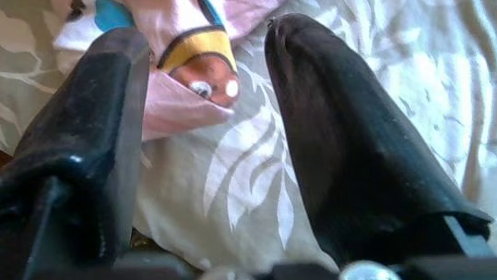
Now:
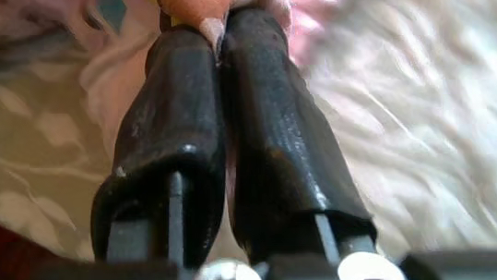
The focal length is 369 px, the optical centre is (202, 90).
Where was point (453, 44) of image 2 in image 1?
[395, 41]
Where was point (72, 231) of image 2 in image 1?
[18, 133]
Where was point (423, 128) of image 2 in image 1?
hidden
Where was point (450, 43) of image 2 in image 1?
[393, 39]
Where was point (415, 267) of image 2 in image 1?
on the gripper
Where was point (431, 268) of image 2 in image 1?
on the gripper
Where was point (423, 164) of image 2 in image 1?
hidden
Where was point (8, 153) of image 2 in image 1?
out of view
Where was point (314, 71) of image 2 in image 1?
hidden
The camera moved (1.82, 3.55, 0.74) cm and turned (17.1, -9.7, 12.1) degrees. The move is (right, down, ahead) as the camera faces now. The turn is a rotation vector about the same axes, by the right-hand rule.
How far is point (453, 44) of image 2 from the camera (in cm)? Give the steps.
Match in image 1: (395, 41)
Lens distortion: small
With the camera's turn undone = (395, 41) rotated by (-17.1, 9.7, -12.1) degrees = (475, 101)
Shift in y = 101 - 44 = 57 px
Pixels from centre = 101 - 90 = 11 px
Depth = (focal length × move down - pixels from centre × move ahead) / shift = (369 × 3.55 - 11 × 0.74) / 57 = (1309.95 - 8.14) / 57 = 1301.81 / 57 = 22.8 cm
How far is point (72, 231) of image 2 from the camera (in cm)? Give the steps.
Match in image 1: (18, 133)
Lens distortion: small
With the camera's turn undone = (18, 133) rotated by (-17.1, 9.7, -12.1) degrees = (102, 278)
Shift in y = 278 - 231 = 47 px
Pixels from centre = 278 - 90 = 188 px
Depth = (focal length × move down - pixels from centre × move ahead) / shift = (369 × 3.55 - 188 × 0.74) / 47 = (1309.95 - 139.12) / 47 = 1170.83 / 47 = 24.9 cm
